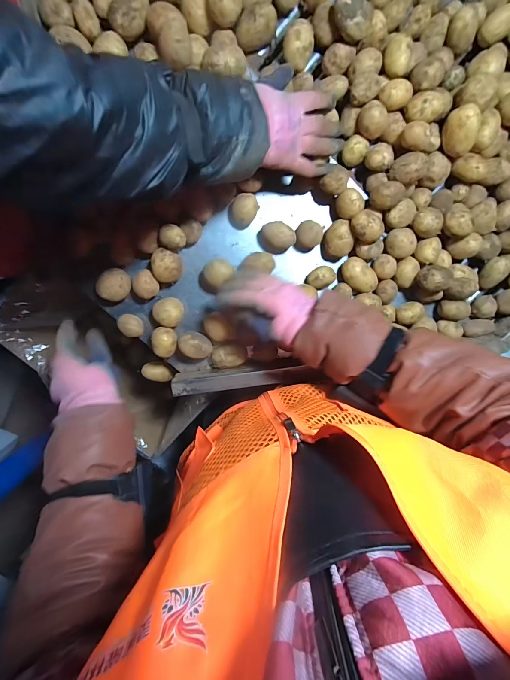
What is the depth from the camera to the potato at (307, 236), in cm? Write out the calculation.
Edges: (308, 220), (308, 252)
True size across the line of sight ≈ 5.2 cm
Apparent size = 252 - 220 = 32 px
Focal length ≈ 300 px
Depth = focal length × true size / apparent size = 300 × 5.2 / 32 = 48.8 cm
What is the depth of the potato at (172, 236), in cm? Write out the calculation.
Edges: (158, 237), (186, 237)
True size across the line of sight ≈ 4.3 cm
Apparent size = 186 - 158 = 28 px
Depth = focal length × true size / apparent size = 300 × 4.3 / 28 = 46.1 cm
